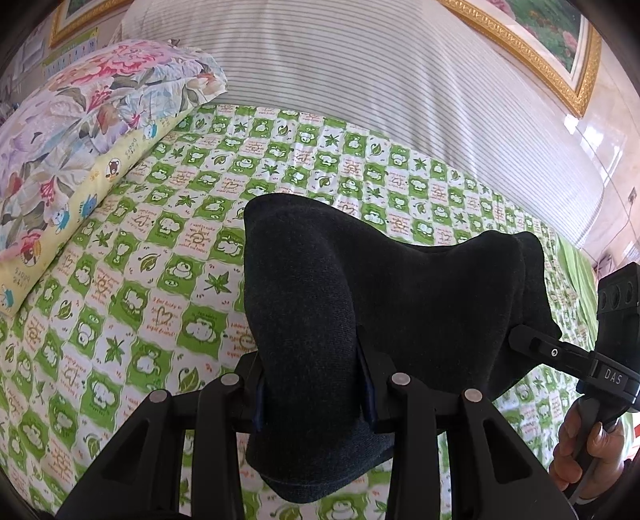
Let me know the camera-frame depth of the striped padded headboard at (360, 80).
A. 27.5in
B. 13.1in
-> B
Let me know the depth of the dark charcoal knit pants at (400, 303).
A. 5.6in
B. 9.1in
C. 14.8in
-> A
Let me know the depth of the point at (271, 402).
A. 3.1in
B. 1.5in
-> A
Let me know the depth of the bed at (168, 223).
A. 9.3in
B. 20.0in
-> A
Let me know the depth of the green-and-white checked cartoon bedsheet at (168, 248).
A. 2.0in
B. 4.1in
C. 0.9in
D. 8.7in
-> D
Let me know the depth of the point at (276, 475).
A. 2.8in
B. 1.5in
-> A
